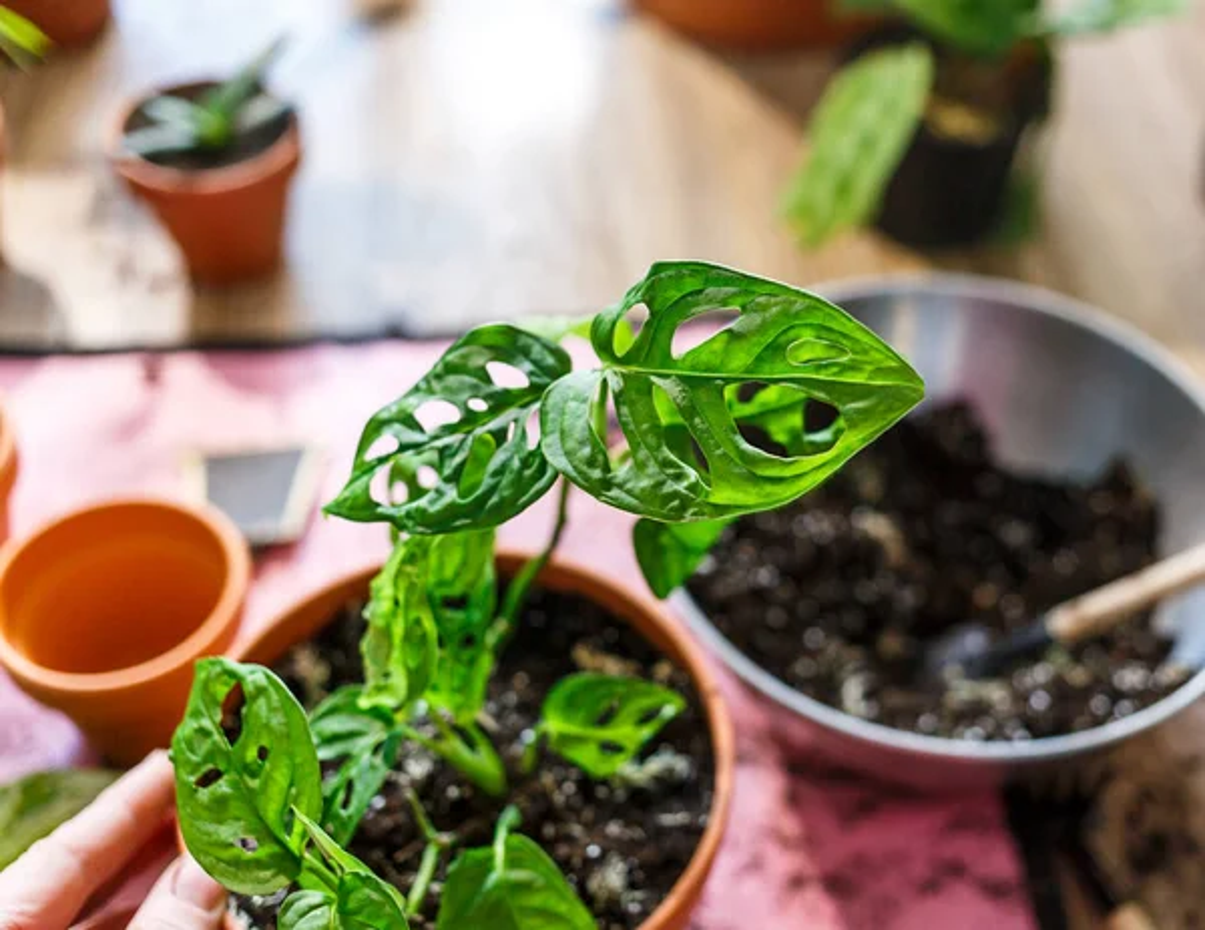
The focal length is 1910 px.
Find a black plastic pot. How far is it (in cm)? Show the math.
Location: (958, 167)
Edges: (912, 246), (1039, 51)
Size in the image = sqrt((1039 - 912)**2 + (246 - 51)**2) = 233 px
Real size ~ 11.2 cm
Distance = focal length * real size / size in the image = 1910 * 11.2 / 233 = 91.8 cm
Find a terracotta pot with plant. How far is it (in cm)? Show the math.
Location: (215, 169)
Edges: (197, 83), (237, 280)
Size in the image = sqrt((237 - 197)**2 + (280 - 83)**2) = 201 px
Real size ~ 9.0 cm
Distance = focal length * real size / size in the image = 1910 * 9.0 / 201 = 85.5 cm
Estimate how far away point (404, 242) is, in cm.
91.4
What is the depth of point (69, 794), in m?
0.659
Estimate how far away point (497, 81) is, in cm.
100.7
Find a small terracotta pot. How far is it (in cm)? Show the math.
Location: (217, 203)
Edges: (113, 139), (282, 242)
Size in the image = sqrt((282 - 113)**2 + (242 - 139)**2) = 198 px
Real size ~ 8.8 cm
Distance = focal length * real size / size in the image = 1910 * 8.8 / 198 = 84.9 cm
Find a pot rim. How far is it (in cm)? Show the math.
Location: (199, 177)
Edges: (107, 149), (296, 163)
Size in the image = sqrt((296 - 107)**2 + (163 - 149)**2) = 190 px
Real size ~ 8.3 cm
Distance = focal length * real size / size in the image = 1910 * 8.3 / 190 = 83.4 cm
